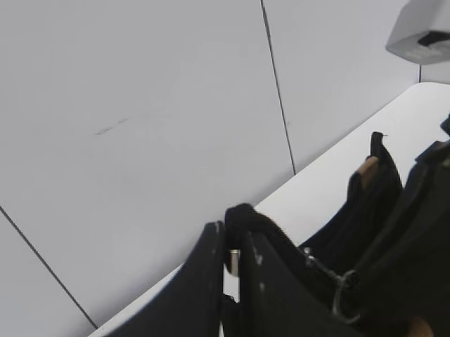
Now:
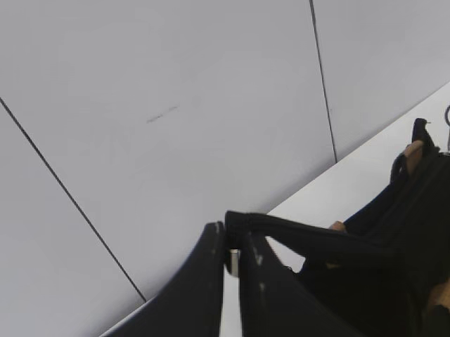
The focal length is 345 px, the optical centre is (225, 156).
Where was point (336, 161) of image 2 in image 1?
[295, 173]
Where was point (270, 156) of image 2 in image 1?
[229, 170]
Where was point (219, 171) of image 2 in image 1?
[176, 187]
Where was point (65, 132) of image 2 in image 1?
[2, 148]
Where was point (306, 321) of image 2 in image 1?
on the gripper
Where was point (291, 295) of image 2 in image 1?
on the gripper
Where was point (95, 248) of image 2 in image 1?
[38, 276]
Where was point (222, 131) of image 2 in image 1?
[178, 145]
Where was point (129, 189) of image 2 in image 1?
[76, 209]
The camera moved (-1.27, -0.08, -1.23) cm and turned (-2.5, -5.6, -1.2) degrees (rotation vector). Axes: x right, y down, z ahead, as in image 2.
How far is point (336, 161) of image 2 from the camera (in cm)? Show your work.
Match in image 1: (295, 173)
Lens distortion: small
Without the rotation = (295, 173) rotated by (2.5, 5.6, 1.2) degrees = (331, 160)
Shift in x = 331 - 336 = -5 px, too small to triangulate
Depth ≈ 63.0 cm
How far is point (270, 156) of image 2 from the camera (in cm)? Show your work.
Match in image 1: (229, 170)
Lens distortion: small
Without the rotation = (229, 170) rotated by (2.5, 5.6, 1.2) degrees = (263, 155)
Shift in x = 263 - 270 = -7 px, too small to triangulate
Depth ≈ 54.3 cm
